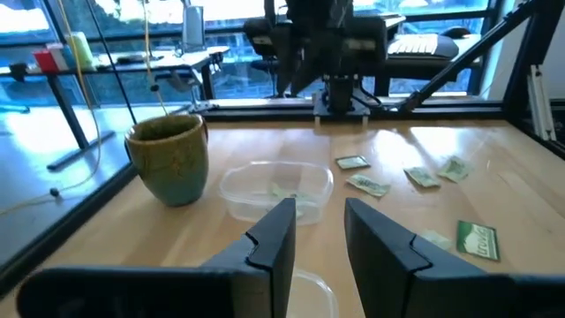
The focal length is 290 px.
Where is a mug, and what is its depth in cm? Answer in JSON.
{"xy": [181, 157], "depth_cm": 36.6}
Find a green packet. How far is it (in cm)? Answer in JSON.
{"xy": [478, 242], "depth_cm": 31.9}
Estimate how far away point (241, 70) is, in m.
3.133
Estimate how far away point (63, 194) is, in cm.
203.0
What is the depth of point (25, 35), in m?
3.272
